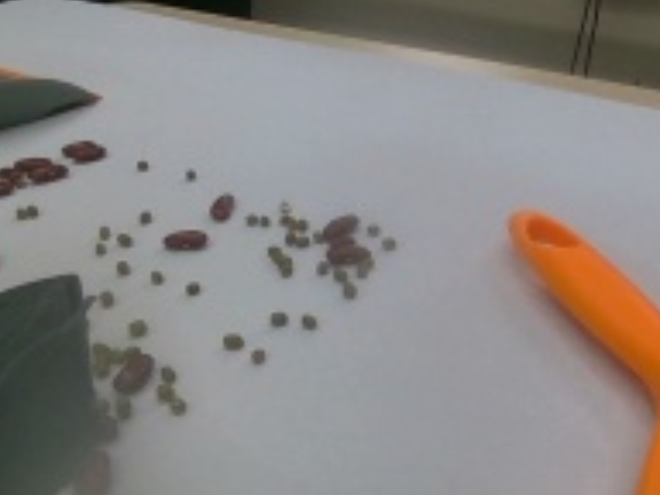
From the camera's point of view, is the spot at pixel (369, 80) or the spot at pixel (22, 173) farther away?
The spot at pixel (369, 80).
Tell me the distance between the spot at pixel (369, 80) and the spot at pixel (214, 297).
9.7 inches.
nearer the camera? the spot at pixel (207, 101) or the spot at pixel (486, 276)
The spot at pixel (486, 276).
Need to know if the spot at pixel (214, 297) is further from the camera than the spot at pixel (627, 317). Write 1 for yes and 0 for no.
1
